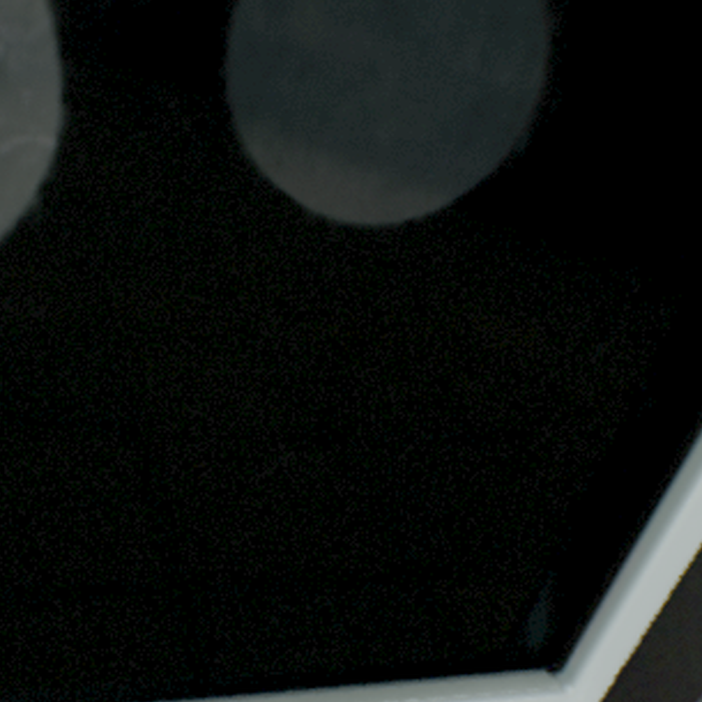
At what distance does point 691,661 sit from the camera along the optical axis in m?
0.59

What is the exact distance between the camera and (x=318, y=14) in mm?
335

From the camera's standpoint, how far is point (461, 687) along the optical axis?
612 mm

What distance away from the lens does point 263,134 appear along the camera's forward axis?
0.35m

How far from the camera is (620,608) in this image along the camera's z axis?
0.61 m

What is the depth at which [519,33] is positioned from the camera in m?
0.38

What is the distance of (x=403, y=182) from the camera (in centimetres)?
39

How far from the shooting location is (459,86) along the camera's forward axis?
1.23ft
